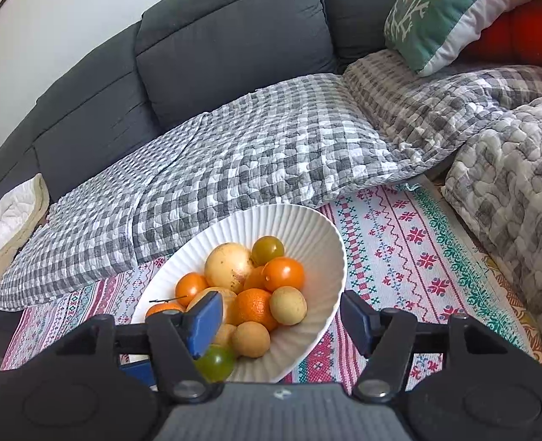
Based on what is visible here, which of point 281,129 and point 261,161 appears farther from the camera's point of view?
point 281,129

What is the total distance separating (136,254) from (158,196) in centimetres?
9.2

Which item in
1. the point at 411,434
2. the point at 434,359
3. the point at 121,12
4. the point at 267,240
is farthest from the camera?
the point at 121,12

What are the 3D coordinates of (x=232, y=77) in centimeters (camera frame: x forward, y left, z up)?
(75.3, 10.2, 36.9)

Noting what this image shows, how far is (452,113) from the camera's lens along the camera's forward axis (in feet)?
0.870

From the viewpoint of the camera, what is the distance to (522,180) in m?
0.177

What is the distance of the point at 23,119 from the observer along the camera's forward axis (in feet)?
3.543

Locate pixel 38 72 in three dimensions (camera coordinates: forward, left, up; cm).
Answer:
(100.9, 105.8, 66.7)

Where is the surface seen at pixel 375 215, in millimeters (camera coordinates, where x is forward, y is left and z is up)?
(303, -104, 5)

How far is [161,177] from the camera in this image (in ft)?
1.662

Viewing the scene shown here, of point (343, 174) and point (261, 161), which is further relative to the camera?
point (261, 161)

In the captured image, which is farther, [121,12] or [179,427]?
[121,12]

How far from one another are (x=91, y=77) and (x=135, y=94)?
225mm

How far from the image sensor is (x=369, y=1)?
601 mm

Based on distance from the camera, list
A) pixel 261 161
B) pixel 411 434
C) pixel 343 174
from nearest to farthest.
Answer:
pixel 411 434 < pixel 343 174 < pixel 261 161

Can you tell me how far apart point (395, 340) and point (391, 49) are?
0.714m

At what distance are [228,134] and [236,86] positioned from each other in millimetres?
272

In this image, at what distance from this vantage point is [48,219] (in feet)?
2.925

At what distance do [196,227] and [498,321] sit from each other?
1.108 ft

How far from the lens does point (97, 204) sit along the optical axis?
55.5 centimetres

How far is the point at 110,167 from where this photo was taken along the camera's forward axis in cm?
87.1

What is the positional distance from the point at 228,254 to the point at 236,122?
413 mm

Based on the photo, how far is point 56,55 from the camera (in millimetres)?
973
